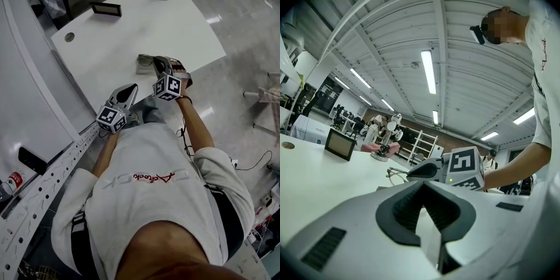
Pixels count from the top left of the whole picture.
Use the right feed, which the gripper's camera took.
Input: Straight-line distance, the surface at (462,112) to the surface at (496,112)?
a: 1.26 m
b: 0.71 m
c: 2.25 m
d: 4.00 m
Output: a
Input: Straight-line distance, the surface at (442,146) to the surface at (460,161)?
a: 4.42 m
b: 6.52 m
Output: a
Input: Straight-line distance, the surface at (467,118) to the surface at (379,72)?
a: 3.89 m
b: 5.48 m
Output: a
